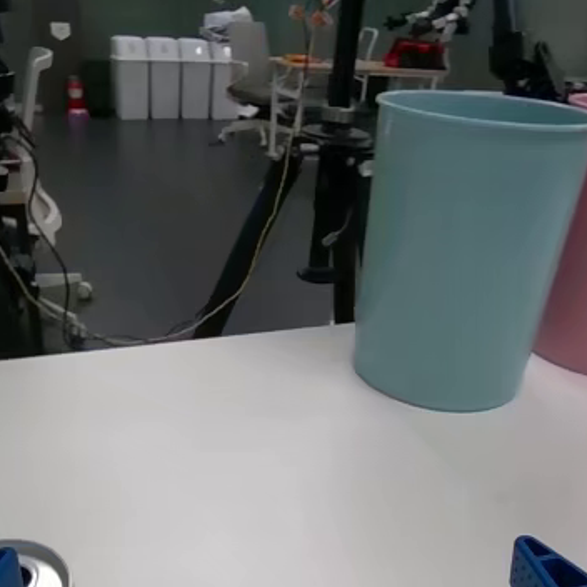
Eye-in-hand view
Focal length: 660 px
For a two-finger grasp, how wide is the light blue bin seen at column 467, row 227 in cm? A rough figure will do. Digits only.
14

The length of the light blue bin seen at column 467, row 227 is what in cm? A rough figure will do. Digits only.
27

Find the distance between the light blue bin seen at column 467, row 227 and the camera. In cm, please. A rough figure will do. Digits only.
45

